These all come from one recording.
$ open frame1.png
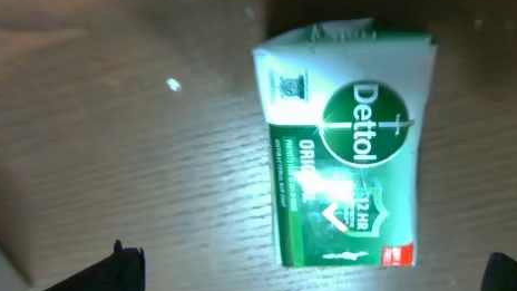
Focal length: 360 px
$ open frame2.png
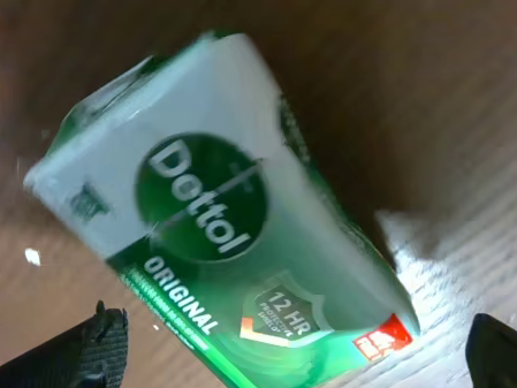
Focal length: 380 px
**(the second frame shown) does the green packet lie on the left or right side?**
Left

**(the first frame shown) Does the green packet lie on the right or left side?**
Right

